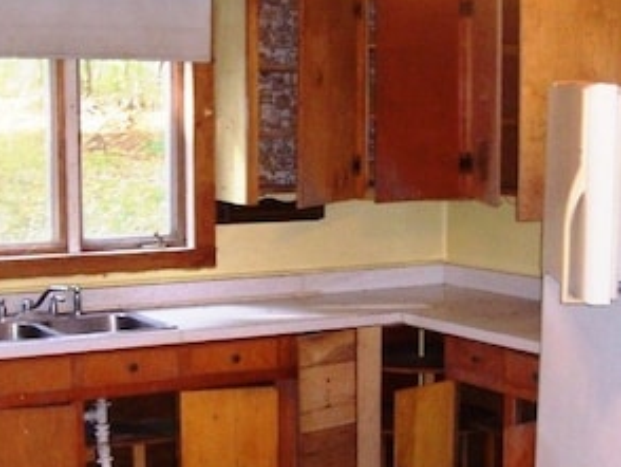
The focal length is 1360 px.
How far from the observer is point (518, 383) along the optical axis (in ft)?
14.6

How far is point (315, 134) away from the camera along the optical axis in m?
5.05

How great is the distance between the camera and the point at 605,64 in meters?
4.45

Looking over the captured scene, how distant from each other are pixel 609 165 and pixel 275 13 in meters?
2.09

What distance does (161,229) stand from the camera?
518 cm

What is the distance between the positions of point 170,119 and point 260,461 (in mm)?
1346

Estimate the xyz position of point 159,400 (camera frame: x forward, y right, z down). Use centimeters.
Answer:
(501, -56, 62)

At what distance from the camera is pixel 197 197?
202 inches

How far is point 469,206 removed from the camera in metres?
5.68

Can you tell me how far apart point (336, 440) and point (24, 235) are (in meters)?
1.35

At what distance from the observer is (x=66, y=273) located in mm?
4906

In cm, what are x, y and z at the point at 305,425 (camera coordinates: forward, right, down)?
(471, -2, 67)

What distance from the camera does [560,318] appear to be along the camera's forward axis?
398 cm

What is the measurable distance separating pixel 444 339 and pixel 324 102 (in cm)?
97

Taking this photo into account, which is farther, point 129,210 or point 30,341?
point 129,210

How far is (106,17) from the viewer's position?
15.8ft

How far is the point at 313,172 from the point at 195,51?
0.62 meters

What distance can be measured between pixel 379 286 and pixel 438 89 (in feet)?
2.98

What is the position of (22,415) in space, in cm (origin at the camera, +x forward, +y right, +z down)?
(430, -93, 58)

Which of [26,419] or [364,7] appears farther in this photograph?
[364,7]

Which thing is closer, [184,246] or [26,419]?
[26,419]
